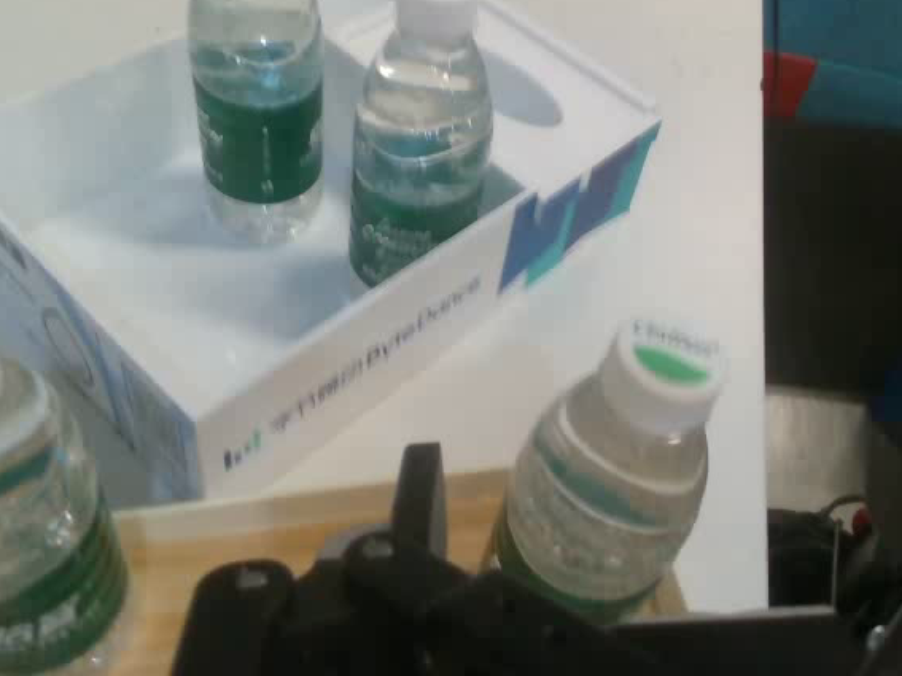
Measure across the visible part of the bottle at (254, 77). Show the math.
Real size ≈ 5.7 cm
Opposite edges: (194, 77), (322, 77)
Size in the image = 322 − 194 = 128 px
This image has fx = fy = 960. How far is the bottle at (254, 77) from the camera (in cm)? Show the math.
Distance from the camera = focal length × real size / size in the image = 960 × 5.7 / 128 = 42.8 cm
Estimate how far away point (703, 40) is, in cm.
71.1
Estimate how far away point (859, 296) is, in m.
1.276
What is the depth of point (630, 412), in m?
0.277
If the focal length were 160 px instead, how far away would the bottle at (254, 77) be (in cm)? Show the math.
Distance from the camera = focal length × real size / size in the image = 160 × 5.7 / 128 = 7.1 cm
